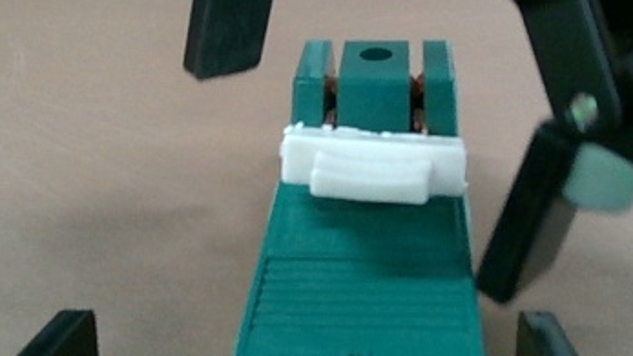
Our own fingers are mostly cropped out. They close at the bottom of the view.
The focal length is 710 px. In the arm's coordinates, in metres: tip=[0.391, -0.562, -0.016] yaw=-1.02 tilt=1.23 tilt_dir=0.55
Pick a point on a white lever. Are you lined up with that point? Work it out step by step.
White lever: at (376, 161)
Spot straight below the gripper: (309, 352)
Offset right in the image ≈ 0.015 m
Offset up in the image ≈ -0.002 m
Image right, in the arm's axes = (cos(yaw), sin(yaw)) = (cos(-1.02), sin(-1.02)) = (0.523, -0.852)
Image up, in the arm's axes = (-sin(yaw), cos(yaw)) = (0.852, 0.523)
Move = offset right × image right + offset up × image up = 0.015 × (0.523, -0.852) + (-0.002) × (0.852, 0.523) = (0.006, -0.014) m
Goal = tip + move = (0.391, -0.562) + (0.006, -0.014) = (0.397, -0.576) m
Length of the move = √(0.006² + (-0.014)²) = 0.015 m
Lined up (within 0.02 m)? 0.015 < 0.02, so yes
